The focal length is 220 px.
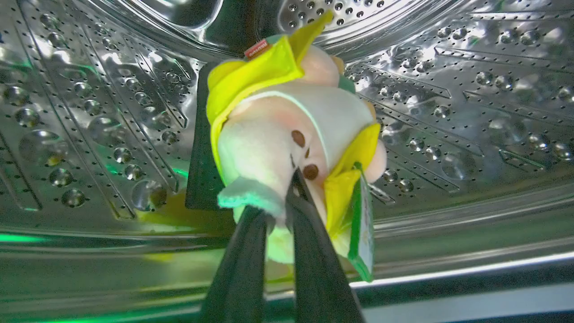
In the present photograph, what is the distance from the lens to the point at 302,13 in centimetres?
29.1

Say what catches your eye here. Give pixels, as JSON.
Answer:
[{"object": "plush laundry", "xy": [287, 121]}]
